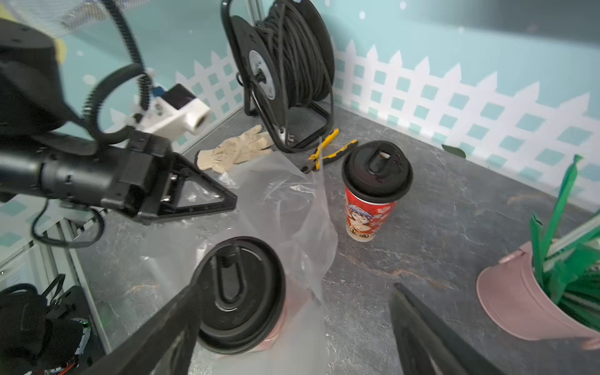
Operator: Which way should the end effector shift to line up with the pink straw pot at 519,308, left or right? Reply in plain English.
Robot: With respect to the fingers, the pink straw pot at 519,308 is located on the right.
Operator: Looking at the image, how far left or right of the fingertips is the carrier bag at 286,208? Measure in cm. Reply in plain English.
Robot: Lining my fingers up with the carrier bag at 286,208 takes a sideways move of 2.3cm left.
Operator: Report the distance the pink straw pot at 519,308 lies ahead of the fingertips along the gripper's heading. Measure in cm. Reply in plain English.
Robot: Moving straight along its axis, the tool tip reaches the level of the pink straw pot at 519,308 after 10.9cm.
Operator: Does the TCP fall short of the carrier bag at 286,208 after 50cm along its heading?
Robot: No
